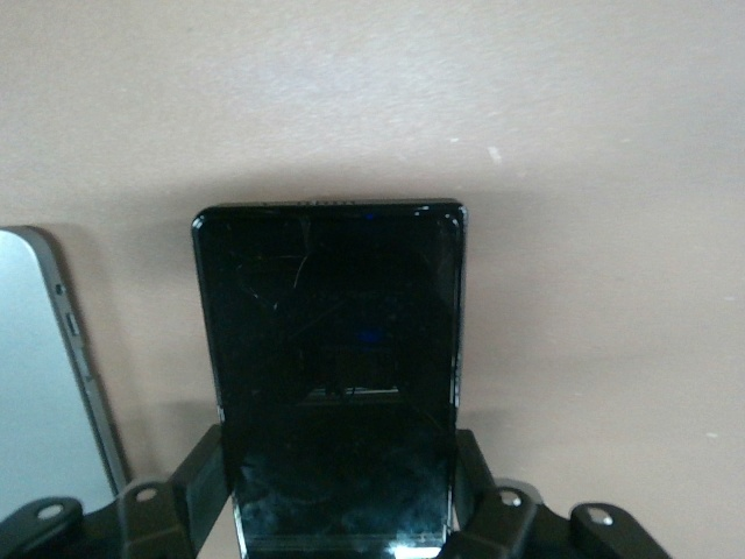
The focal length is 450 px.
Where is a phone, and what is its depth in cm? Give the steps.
Pixel: (332, 302)
Edges: (215, 379), (458, 379)
Apparent size = 458 - 215 = 243 px
True size ≈ 6.8 cm
Distance = focal length · true size / apparent size = 450 · 6.8 / 243 = 12.6 cm
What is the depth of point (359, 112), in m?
0.14
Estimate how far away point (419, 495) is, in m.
0.14
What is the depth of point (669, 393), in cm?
16.5
